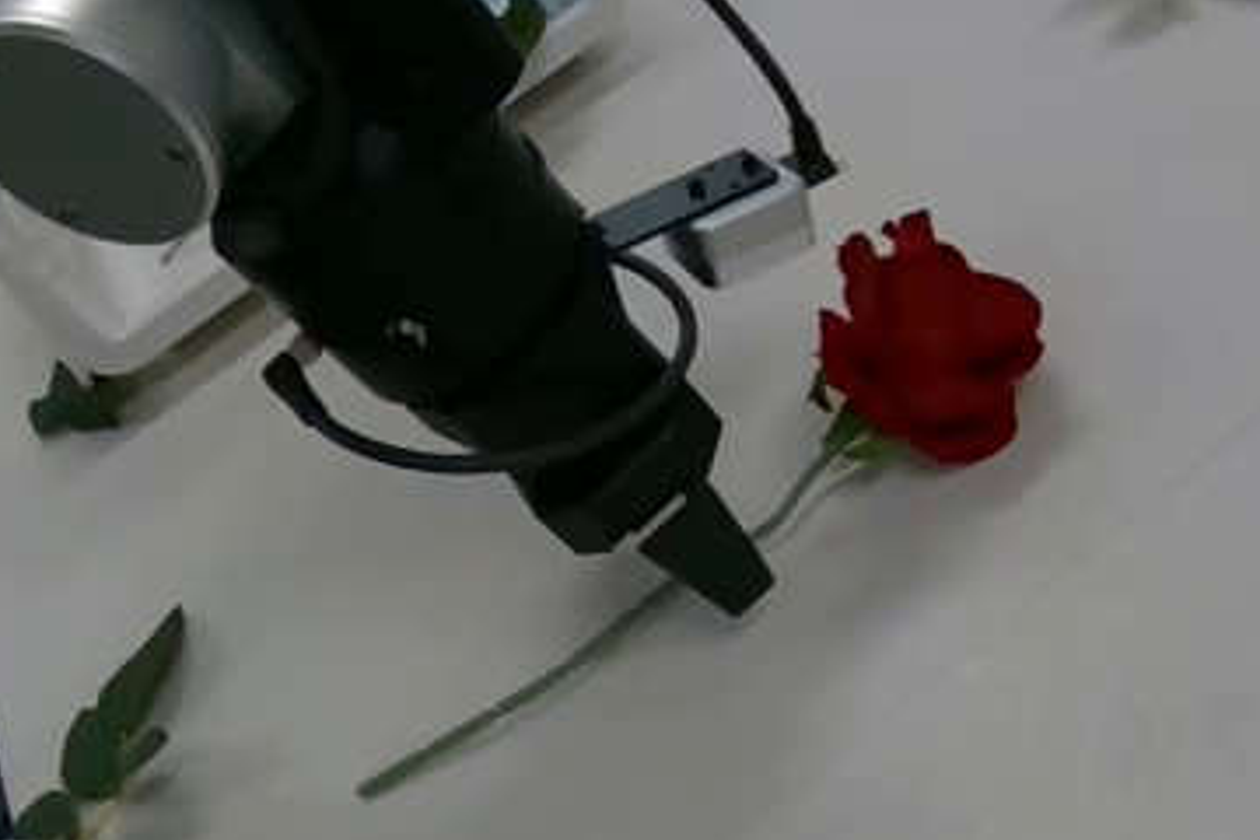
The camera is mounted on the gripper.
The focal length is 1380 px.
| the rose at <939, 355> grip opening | 68 millimeters. |
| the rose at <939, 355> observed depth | 481 millimeters. |
